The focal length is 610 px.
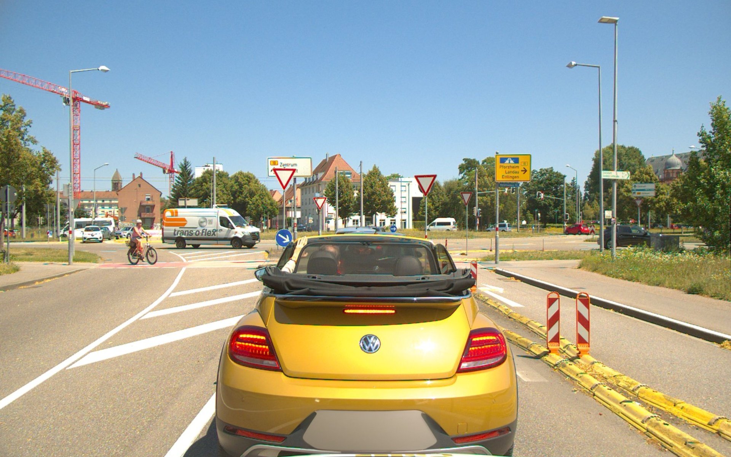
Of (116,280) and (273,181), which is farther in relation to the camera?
(273,181)

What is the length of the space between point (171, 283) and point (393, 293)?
1509 centimetres

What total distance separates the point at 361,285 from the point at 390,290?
21 cm

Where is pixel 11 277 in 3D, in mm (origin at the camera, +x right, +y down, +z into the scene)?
(-11514, 1623, 19686)

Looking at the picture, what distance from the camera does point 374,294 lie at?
360 cm

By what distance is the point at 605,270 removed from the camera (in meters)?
18.4

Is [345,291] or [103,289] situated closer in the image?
[345,291]

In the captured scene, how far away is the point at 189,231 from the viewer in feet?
137

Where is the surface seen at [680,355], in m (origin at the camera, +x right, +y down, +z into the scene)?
(3.80, 1.53, 7.57)

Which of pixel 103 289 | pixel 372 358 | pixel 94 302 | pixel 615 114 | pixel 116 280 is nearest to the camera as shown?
pixel 372 358

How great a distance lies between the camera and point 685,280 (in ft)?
45.7

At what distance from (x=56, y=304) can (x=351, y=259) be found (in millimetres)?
10974

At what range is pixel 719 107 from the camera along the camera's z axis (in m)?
23.4

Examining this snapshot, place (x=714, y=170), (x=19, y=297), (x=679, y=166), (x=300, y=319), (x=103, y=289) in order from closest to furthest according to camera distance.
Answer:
(x=300, y=319), (x=19, y=297), (x=103, y=289), (x=714, y=170), (x=679, y=166)

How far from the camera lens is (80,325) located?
10.0 metres

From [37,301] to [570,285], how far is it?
41.6ft

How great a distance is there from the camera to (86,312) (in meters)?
11.7

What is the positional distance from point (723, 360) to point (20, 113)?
127 ft

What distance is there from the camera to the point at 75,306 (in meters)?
12.7

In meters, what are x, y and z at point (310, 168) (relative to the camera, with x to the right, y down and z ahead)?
(-2.54, -2.23, 25.53)

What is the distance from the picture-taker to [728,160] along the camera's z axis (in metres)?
24.0

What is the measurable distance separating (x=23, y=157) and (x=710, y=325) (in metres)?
35.6

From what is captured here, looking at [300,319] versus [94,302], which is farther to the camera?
[94,302]
